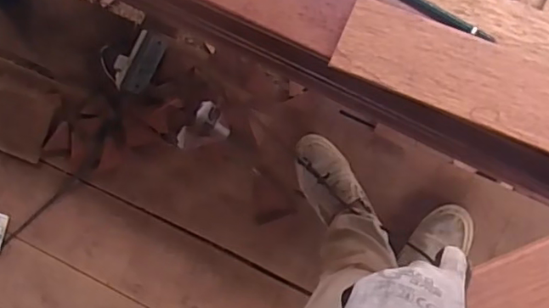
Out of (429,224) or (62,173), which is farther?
(62,173)

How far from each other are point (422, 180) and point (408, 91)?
0.707 m

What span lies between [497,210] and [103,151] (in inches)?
33.49

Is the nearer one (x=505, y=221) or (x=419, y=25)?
(x=419, y=25)

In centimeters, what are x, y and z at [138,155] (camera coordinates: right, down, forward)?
(-30.7, 0.4, 123.4)

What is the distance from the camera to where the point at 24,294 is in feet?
4.163

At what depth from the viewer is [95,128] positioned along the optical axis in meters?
1.238

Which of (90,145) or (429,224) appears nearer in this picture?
(429,224)

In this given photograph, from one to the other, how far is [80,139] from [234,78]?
38.6 centimetres

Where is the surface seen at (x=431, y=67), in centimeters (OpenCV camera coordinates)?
(12.9, -7.2, 46.6)

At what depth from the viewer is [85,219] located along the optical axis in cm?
124.9

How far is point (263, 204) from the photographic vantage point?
122.5 centimetres

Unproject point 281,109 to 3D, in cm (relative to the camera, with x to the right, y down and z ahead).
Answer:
(1.5, -9.9, 120.9)

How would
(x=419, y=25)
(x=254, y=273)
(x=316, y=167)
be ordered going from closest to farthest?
(x=419, y=25) → (x=316, y=167) → (x=254, y=273)

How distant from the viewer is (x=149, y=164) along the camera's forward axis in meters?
1.234

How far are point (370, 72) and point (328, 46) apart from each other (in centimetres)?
4.4

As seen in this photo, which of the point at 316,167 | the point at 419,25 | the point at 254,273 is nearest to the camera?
the point at 419,25

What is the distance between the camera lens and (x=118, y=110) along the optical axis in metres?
1.223

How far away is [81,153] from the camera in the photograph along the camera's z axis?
1.246 meters

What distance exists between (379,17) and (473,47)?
0.260 ft

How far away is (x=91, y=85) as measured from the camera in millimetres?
1226

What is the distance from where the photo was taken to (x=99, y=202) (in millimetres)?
1250

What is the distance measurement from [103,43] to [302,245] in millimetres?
628
